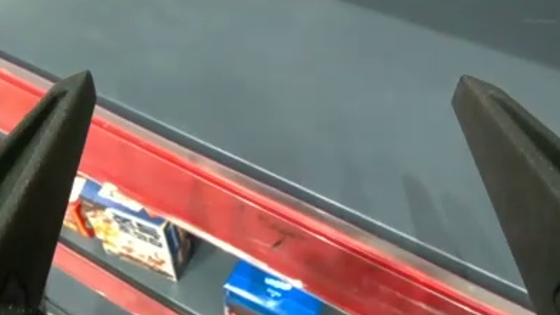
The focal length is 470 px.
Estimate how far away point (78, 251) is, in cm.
61.0
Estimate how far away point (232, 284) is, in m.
0.479
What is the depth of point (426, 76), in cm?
30.2
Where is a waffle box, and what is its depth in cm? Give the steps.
Pixel: (139, 238)
Edge pixels: (81, 200), (184, 266)
Apparent size = sqrt((184 - 81)^2 + (266 - 200)^2) = 122 px
Actual size: about 14.7 cm
Distance = focal length * actual size / apparent size = 470 * 14.7 / 122 = 56.6 cm
